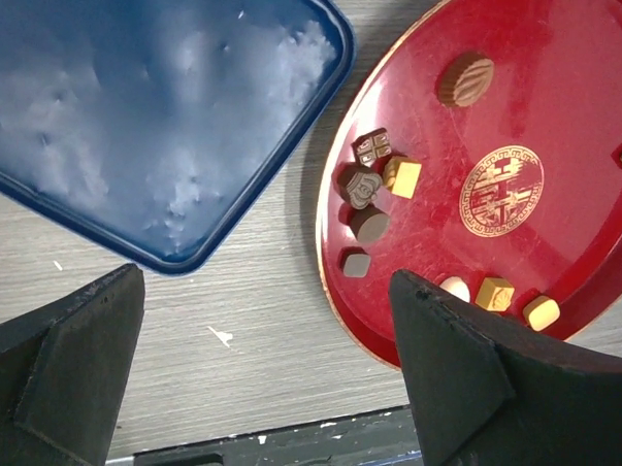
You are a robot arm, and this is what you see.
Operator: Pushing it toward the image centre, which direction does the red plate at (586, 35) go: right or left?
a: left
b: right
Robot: a: left
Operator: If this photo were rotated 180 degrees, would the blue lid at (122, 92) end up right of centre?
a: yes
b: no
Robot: a: yes
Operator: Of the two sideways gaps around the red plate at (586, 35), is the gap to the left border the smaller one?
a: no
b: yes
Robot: a: no
